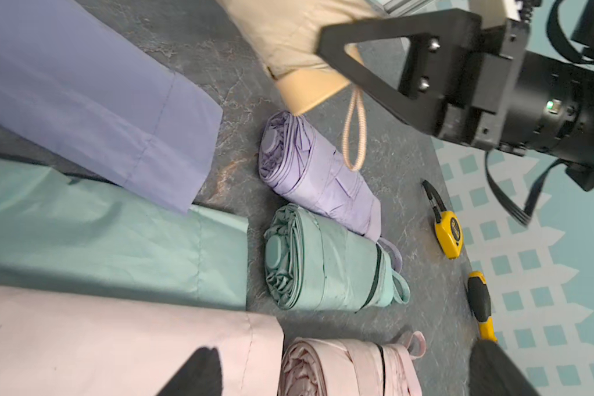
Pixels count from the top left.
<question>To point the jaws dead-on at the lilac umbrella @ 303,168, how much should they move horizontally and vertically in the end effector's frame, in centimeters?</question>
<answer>Left by 3.1 cm; down by 6.8 cm</answer>
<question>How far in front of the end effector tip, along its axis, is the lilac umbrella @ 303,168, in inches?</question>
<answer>8.5 in</answer>
